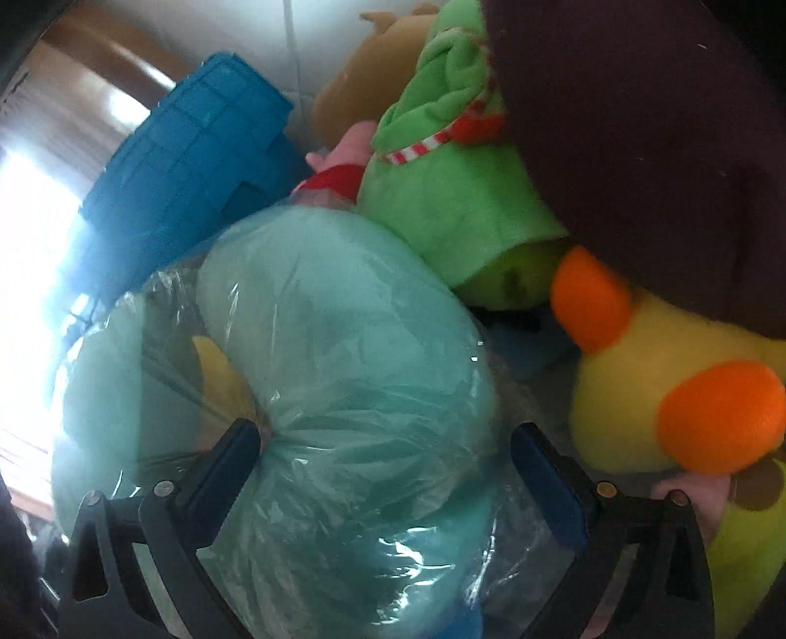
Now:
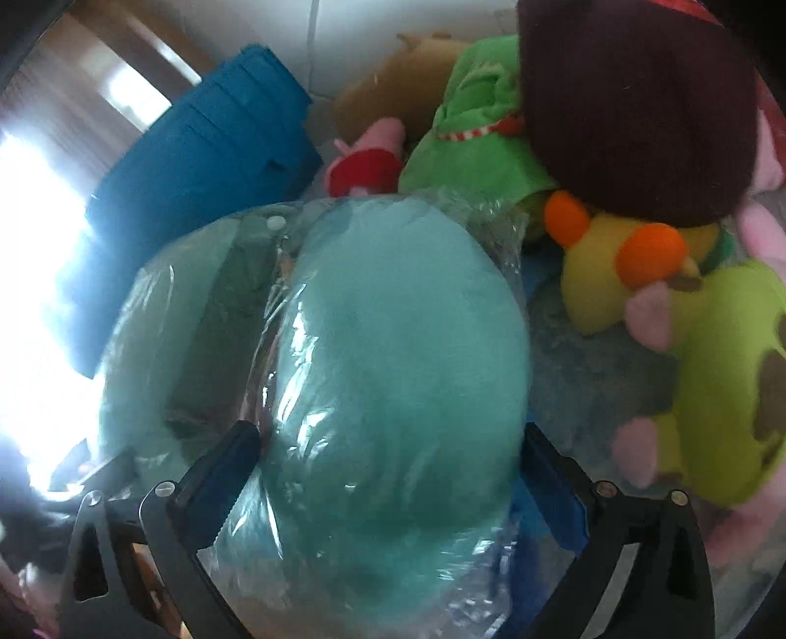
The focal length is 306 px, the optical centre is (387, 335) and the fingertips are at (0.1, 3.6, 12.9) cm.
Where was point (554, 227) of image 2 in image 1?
[569, 312]
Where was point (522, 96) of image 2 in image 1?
[489, 70]
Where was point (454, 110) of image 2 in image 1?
[400, 111]
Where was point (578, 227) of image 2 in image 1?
[610, 323]
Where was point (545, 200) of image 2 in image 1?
[554, 266]
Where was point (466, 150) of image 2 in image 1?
[408, 179]
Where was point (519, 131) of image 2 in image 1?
[491, 134]
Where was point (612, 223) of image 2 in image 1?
[669, 327]
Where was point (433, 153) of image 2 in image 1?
[376, 185]
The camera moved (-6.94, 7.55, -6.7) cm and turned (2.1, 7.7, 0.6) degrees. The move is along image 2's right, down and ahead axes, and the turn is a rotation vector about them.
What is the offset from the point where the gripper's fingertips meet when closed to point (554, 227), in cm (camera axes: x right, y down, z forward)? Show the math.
Same point in image 1: (569, 312)
Lens distortion: too large to triangulate
Depth ≈ 18.9 cm
Right of the camera ≈ 12.2 cm
Down from the camera ≈ -7.9 cm
Offset = (right, down, depth) - fingertips = (12.2, -7.9, 18.9) - (0.1, 3.6, 12.9) = (12.1, -11.5, 6.0) cm
Would the fingertips close on that exact spot? no
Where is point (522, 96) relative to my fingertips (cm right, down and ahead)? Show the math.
Same point in image 1: (489, 70)
Lens distortion: too large to triangulate
Depth ≈ 15.2 cm
Right of the camera ≈ 9.7 cm
Down from the camera ≈ -17.1 cm
Offset = (right, down, depth) - fingertips = (9.7, -17.1, 15.2) - (0.1, 3.6, 12.9) = (9.6, -20.7, 2.3) cm
Would the fingertips close on that exact spot? no
